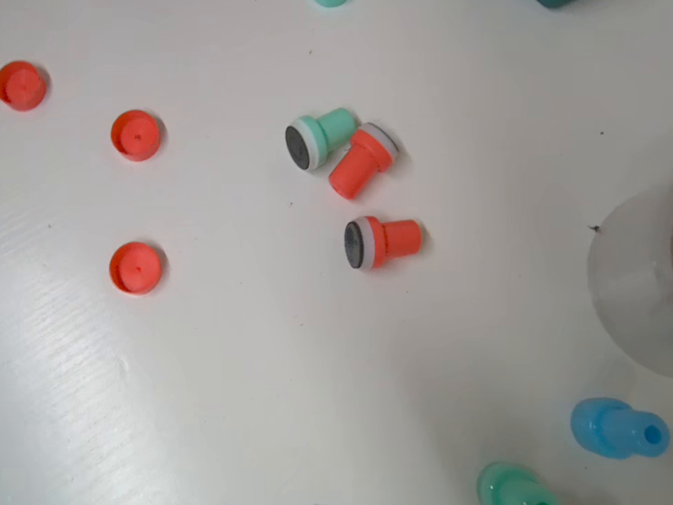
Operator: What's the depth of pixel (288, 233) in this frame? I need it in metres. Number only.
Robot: 0.253
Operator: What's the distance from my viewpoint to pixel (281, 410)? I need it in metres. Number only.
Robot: 0.232
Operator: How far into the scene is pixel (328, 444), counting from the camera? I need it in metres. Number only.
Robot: 0.232
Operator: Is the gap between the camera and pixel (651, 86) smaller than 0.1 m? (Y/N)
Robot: N
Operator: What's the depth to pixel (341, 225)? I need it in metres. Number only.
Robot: 0.258
